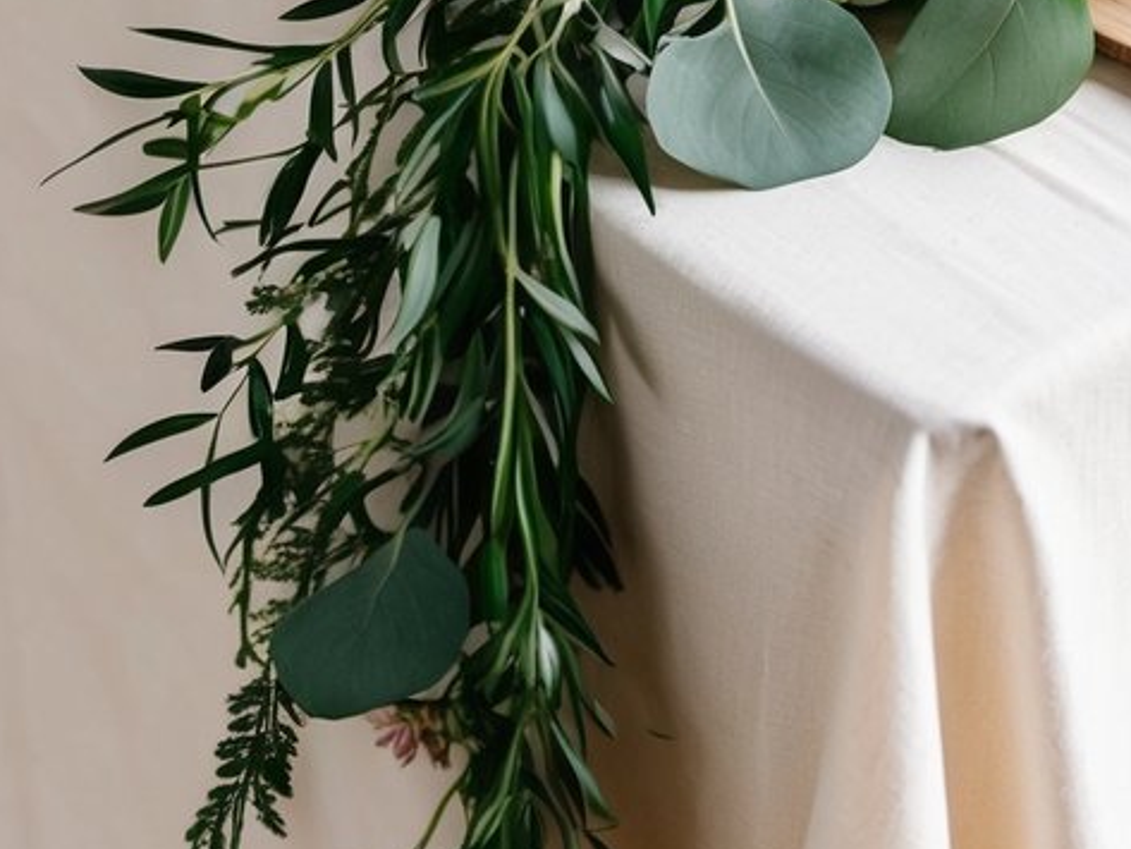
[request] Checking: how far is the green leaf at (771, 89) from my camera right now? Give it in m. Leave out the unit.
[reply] 1.48
